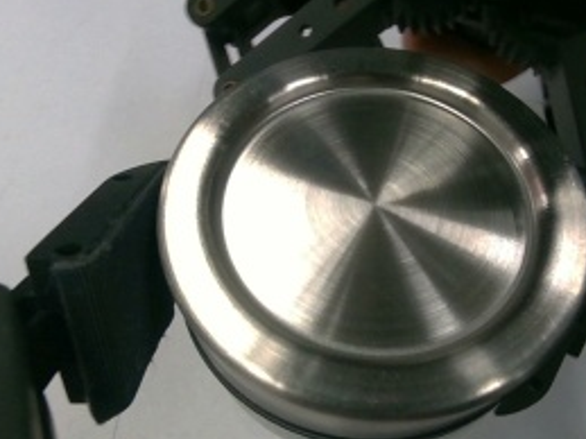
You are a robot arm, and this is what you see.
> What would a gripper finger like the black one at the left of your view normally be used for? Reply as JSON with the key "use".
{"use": "gripping and holding objects"}
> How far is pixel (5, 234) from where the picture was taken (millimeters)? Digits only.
252
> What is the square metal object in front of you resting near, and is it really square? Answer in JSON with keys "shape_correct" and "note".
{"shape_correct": false, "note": "The metal object is round, not square, and it is next to black gripper parts."}
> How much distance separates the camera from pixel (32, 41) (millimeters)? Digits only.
320
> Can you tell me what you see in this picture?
A round, shiny brushed-metal object sits between black gripper parts, with a pale surface behind it.
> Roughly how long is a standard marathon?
A marathon is about 42.2 kilometres long.
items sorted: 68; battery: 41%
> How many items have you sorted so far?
68 items
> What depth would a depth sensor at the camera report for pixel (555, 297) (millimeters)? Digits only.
73
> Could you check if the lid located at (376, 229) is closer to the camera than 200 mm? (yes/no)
yes
